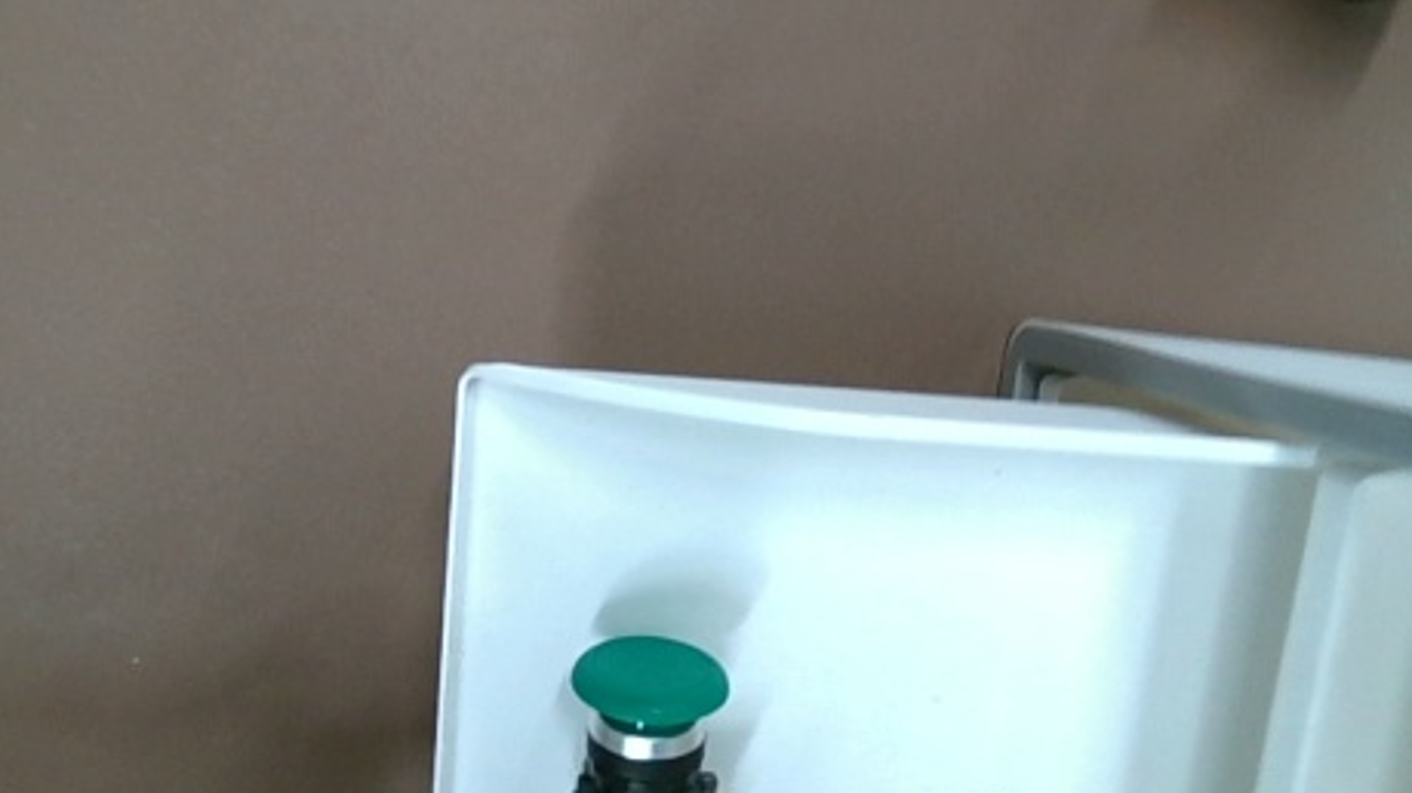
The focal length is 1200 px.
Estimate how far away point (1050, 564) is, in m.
0.32
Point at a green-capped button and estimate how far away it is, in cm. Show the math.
Location: (647, 686)
Opposite edges: (573, 685), (727, 685)
Span in the image = 727 − 573 = 154 px
Actual span ≈ 3.7 cm
Distance from the camera = focal length × actual span ÷ span in the image = 1200 × 3.7 ÷ 154 = 28.8 cm
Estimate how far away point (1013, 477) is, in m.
0.32
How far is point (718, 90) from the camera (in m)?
0.36
